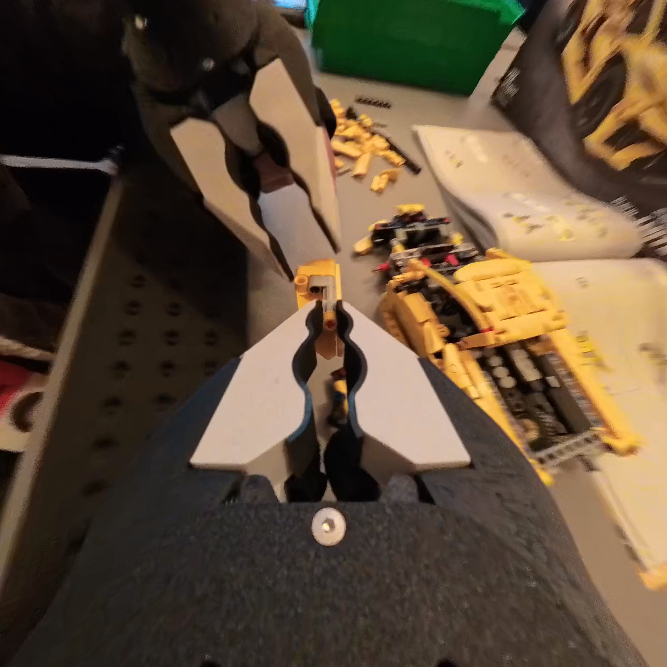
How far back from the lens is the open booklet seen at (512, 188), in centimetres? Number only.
36.9

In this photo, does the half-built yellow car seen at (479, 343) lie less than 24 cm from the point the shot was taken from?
Yep.

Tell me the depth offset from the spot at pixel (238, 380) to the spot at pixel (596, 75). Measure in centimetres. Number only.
26.7

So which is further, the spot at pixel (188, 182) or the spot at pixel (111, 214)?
spot at pixel (111, 214)

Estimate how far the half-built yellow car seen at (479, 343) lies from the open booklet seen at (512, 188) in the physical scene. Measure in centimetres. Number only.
30.9

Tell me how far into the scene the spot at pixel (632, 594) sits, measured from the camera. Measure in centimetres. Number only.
18.1

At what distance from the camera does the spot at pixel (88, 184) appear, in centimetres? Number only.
31.0

